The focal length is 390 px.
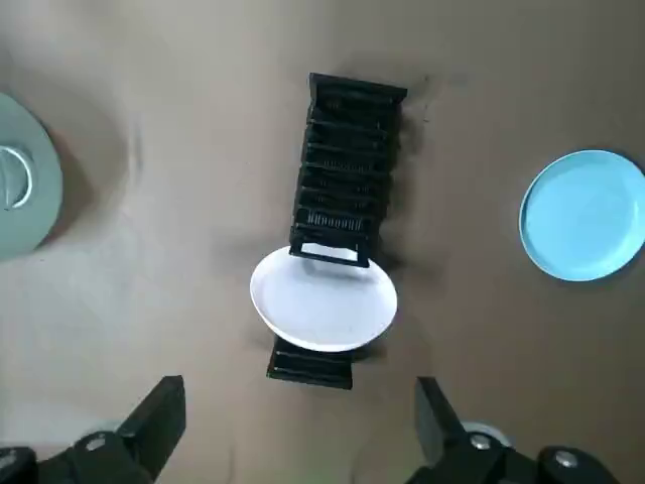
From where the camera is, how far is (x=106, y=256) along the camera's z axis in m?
0.58

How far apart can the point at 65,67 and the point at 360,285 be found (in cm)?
50.8

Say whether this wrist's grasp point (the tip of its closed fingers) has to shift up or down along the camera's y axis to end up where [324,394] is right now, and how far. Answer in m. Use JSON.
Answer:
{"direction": "down", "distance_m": 0.185}

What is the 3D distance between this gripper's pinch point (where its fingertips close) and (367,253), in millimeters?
383

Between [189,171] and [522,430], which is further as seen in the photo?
[522,430]

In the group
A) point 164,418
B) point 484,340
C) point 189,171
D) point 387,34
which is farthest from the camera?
point 484,340

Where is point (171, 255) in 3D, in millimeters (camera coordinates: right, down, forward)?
(-227, 18, 582)

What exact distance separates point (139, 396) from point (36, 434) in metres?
0.19

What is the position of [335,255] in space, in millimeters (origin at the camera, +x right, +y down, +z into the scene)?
(15, 16, 533)

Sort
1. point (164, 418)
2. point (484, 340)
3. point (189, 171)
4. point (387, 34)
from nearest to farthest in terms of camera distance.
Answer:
point (164, 418) → point (387, 34) → point (189, 171) → point (484, 340)

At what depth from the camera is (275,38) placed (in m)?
0.53

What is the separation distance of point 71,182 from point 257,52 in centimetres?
32.8

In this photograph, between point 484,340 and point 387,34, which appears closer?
point 387,34

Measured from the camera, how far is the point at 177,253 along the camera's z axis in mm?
581

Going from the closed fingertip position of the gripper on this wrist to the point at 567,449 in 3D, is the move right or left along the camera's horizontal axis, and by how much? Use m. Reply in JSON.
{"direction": "right", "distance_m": 0.067}

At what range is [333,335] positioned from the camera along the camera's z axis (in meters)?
0.45

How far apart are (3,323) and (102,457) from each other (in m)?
0.69

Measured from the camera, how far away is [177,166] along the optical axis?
0.56 meters

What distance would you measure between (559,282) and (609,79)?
0.946 feet

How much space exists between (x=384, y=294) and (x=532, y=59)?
1.232 feet

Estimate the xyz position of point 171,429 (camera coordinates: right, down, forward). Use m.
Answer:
(-0.050, 0.061, 0.128)

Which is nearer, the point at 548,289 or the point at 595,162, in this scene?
the point at 595,162

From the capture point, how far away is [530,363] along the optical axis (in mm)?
601

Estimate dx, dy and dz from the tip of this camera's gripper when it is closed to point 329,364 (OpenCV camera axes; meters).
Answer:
(0.016, 0.115, 0.392)

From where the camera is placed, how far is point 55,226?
22.71 inches

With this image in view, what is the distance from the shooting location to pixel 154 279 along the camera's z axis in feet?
1.93

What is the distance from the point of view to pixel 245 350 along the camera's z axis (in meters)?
0.61
